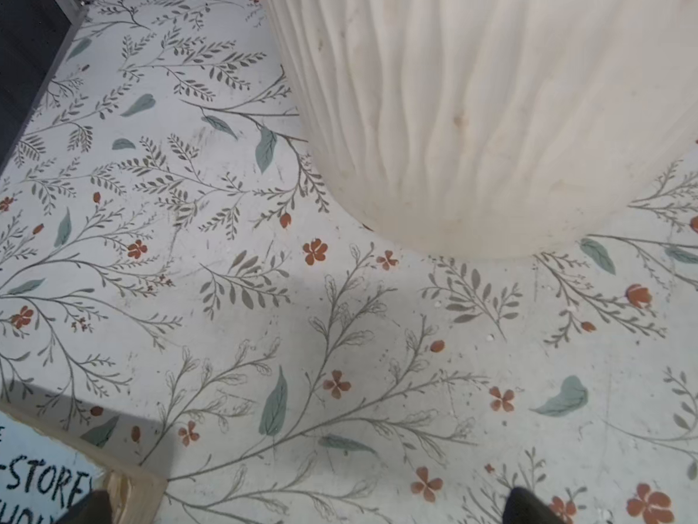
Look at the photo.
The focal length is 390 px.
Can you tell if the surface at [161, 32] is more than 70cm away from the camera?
No.
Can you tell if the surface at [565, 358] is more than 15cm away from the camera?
Yes.
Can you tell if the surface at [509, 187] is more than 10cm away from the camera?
Yes.
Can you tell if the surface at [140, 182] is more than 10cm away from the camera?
Yes.
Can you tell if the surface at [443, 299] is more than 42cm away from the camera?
No.
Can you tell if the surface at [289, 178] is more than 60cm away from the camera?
No.
